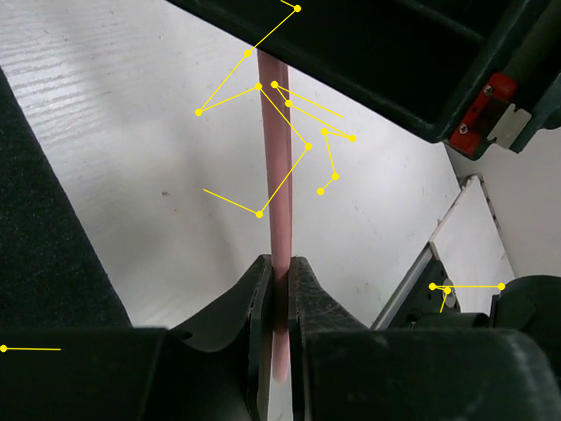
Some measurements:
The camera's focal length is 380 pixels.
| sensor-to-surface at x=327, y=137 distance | 30.6 cm |
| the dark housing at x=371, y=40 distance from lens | 9.0 cm |
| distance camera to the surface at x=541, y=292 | 24.2 cm |
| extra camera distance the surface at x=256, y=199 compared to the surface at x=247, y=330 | 16.5 cm |
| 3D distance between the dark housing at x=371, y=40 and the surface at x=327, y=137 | 21.7 cm |
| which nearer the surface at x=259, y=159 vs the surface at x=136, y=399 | the surface at x=136, y=399 |
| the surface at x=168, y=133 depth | 20.8 cm |
